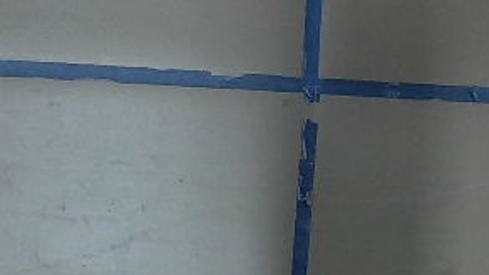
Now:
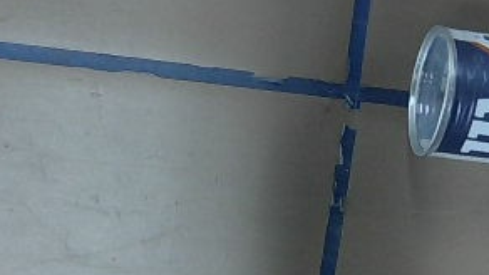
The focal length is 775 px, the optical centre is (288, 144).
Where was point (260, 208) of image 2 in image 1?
[227, 207]
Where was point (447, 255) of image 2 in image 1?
[420, 243]
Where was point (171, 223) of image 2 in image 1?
[139, 227]
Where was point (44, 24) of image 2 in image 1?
out of view
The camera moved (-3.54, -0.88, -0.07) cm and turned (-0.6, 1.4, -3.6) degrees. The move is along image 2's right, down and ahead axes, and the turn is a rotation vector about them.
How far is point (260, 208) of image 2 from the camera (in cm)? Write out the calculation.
Same point in image 1: (227, 207)
Lens distortion: small
Without the rotation = (227, 207) rotated by (0.6, -1.4, 3.6) degrees = (204, 194)
Parallax in x = 204 − 260 = -56 px
Pixels from centre = 204 − 288 = -84 px
Depth = (focal length × move right − pixels from centre × move ahead) ÷ parallax = (775 × (-3.54) − (-84) × (-0.07)) ÷ (-56) = (-2743.5 − 5.88) ÷ (-56) = -2749.38 ÷ (-56) = 49.1 cm
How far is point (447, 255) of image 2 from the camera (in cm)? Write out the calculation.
Same point in image 1: (420, 243)
Lens distortion: small
Without the rotation = (420, 243) rotated by (0.6, -1.4, 3.6) degrees = (394, 242)
Parallax in x = 394 − 447 = -53 px
Pixels from centre = 394 − 288 = 106 px
Depth = (focal length × move right − pixels from centre × move ahead) ÷ parallax = (775 × (-3.54) − 106 × (-0.07)) ÷ (-53) = (-2743.5 − (-7.42)) ÷ (-53) = -2736.08 ÷ (-53) = 51.6 cm
